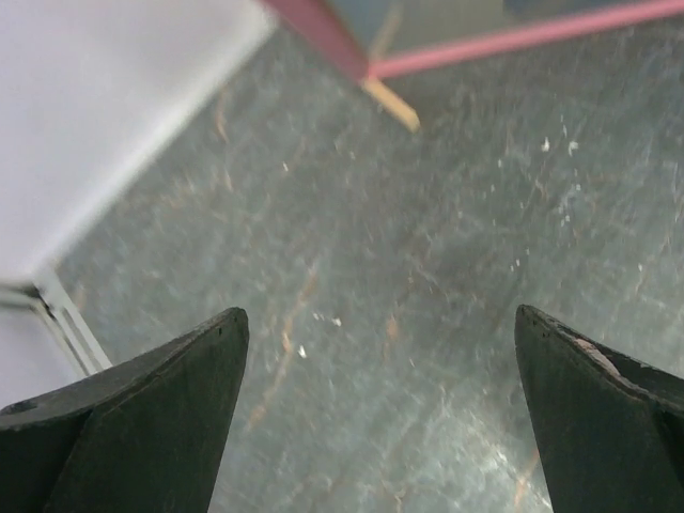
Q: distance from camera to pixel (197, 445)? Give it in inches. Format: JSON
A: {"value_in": 4.4}
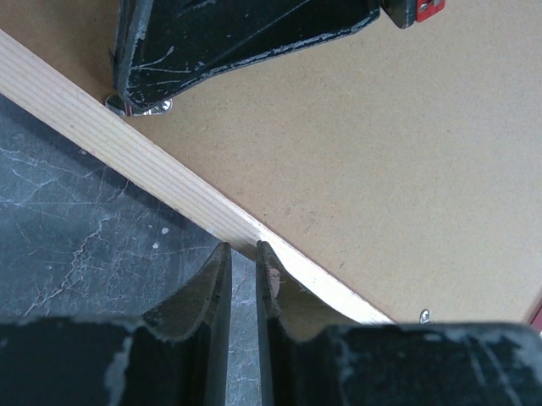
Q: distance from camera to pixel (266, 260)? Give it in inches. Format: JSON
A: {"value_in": 4.6}
